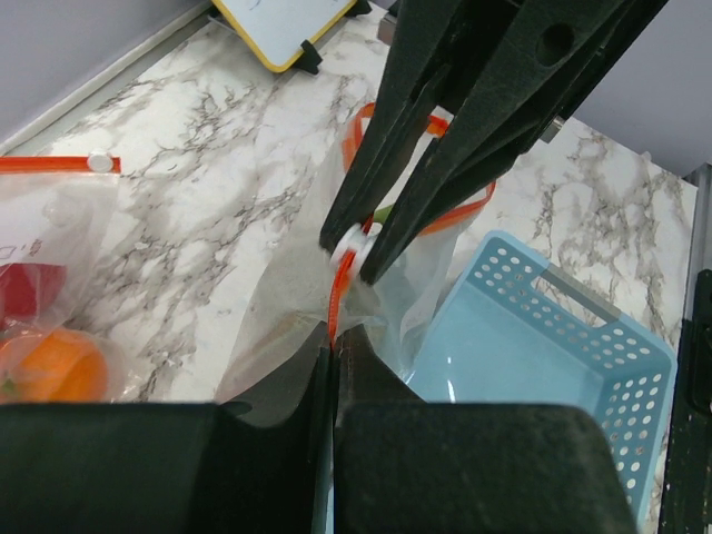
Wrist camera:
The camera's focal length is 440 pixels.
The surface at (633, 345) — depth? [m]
0.411
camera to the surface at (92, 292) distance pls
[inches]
15.2
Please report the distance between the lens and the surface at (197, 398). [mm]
366
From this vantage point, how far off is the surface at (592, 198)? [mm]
585
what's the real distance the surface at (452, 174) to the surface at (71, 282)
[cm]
29.4
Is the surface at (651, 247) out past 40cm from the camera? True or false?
true
